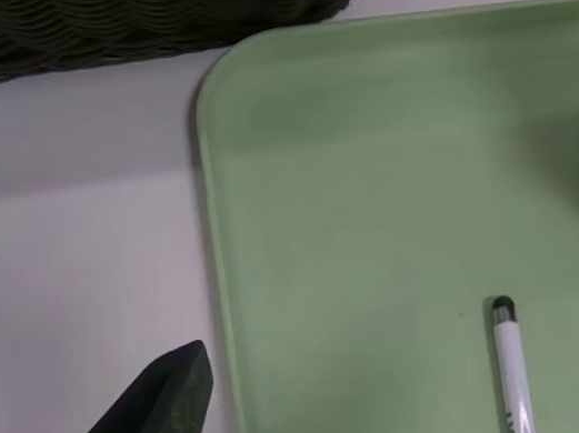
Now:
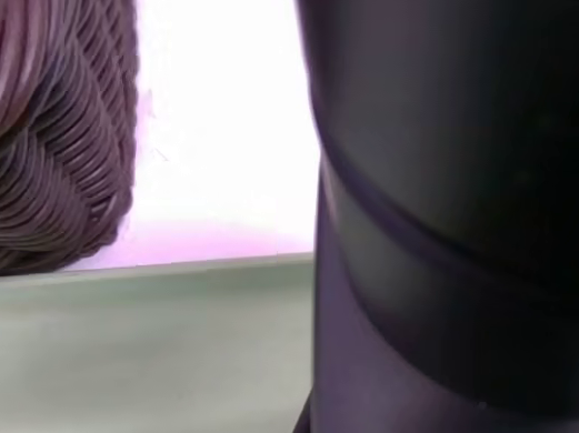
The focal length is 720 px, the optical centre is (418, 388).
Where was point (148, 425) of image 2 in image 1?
[411, 128]
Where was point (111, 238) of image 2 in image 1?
[353, 1]
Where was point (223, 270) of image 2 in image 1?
[448, 18]
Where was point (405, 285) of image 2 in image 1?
out of view
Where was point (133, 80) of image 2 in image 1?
out of view
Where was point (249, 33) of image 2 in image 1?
out of view
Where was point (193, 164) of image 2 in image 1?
out of view
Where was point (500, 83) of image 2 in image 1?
out of view
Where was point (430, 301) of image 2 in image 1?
out of view
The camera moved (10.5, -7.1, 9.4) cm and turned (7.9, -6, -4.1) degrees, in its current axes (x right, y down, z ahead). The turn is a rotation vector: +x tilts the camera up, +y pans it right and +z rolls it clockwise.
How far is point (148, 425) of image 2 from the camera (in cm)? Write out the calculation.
Match in image 1: (411, 128)
Lens distortion: small
Without the rotation = (411, 128) rotated by (-7.9, 6, 4.1) degrees = (500, 237)
Shift in x = 500 − 148 = 352 px
Pixels from centre = 500 − 418 = 82 px
Depth = (focal length × move right − pixels from centre × move ahead) ÷ shift = (720 × 10.5 − 82 × 9.4) ÷ 352 = (7560 − 770.8) ÷ 352 = 6789.2 ÷ 352 = 19.3 cm
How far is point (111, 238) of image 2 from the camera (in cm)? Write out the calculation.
Match in image 1: (353, 1)
Lens distortion: small
Without the rotation = (353, 1) rotated by (-7.9, 6, 4.1) degrees = (453, 121)
Shift in x = 453 − 111 = 342 px
Pixels from centre = 453 − 418 = 35 px
Depth = (focal length × move right − pixels from centre × move ahead) ÷ shift = (720 × 10.5 − 35 × 9.4) ÷ 342 = (7560 − 329) ÷ 342 = 7231 ÷ 342 = 21.1 cm
